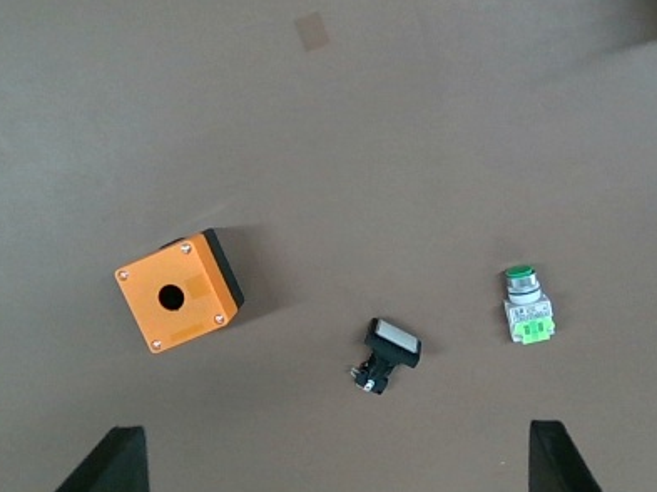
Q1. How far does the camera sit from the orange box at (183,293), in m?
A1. ~0.536 metres

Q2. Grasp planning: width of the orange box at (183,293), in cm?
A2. ~8.9 centimetres

